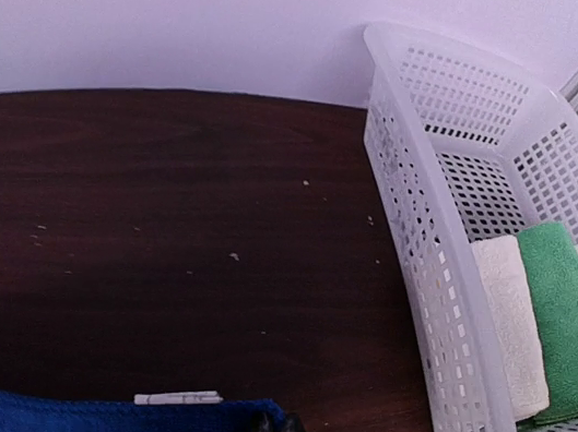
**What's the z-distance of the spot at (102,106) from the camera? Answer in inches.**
Roughly 11.0 in.

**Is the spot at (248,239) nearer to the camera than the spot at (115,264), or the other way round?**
The spot at (115,264) is nearer the lens.

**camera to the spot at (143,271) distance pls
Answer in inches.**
8.7 in from the camera.

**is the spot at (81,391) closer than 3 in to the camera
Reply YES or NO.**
NO

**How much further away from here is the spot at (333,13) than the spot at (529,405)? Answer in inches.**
About 3.3 in.

